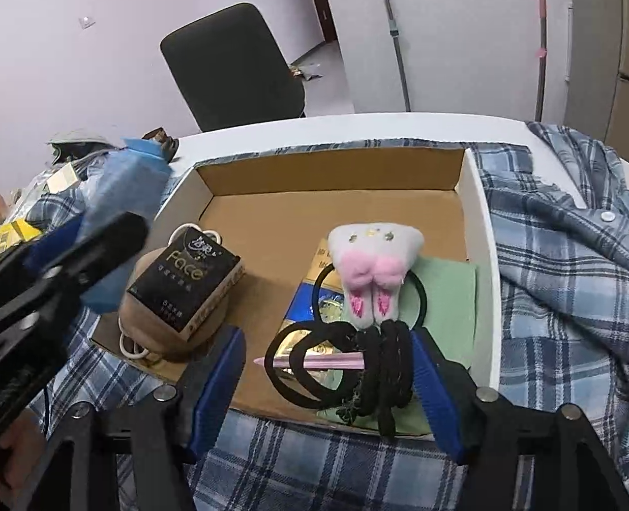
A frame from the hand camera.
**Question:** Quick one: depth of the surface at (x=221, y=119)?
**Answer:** 103 cm

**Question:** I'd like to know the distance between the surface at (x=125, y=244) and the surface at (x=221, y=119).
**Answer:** 106 cm

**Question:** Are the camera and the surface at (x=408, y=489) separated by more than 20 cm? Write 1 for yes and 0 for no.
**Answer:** 0

